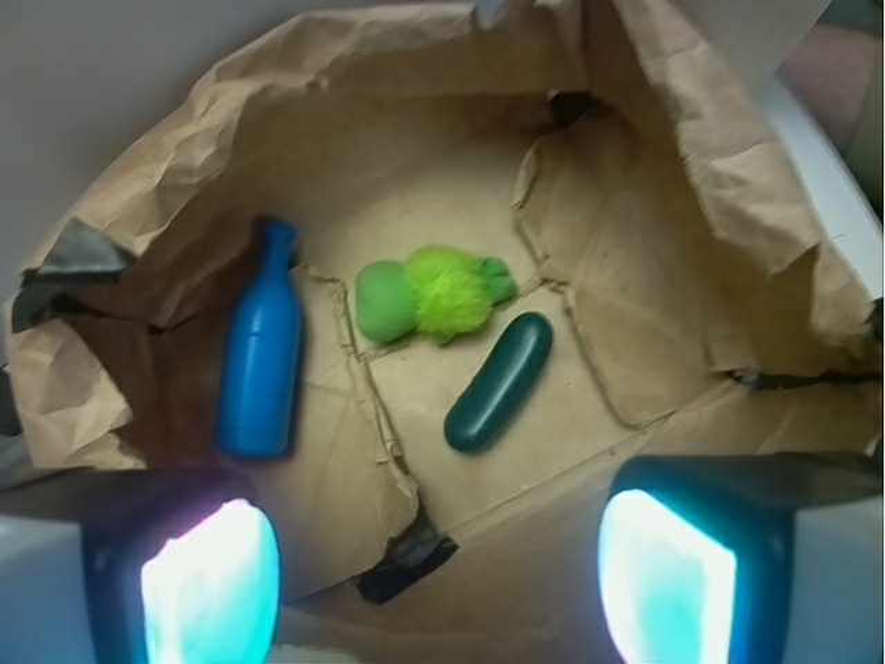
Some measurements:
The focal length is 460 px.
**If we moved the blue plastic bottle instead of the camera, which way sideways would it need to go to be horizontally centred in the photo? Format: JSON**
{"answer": "right"}

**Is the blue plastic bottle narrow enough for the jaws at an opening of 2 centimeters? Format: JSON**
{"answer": false}

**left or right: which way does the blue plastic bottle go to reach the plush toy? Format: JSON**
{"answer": "right"}

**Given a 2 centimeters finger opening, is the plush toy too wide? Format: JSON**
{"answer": true}

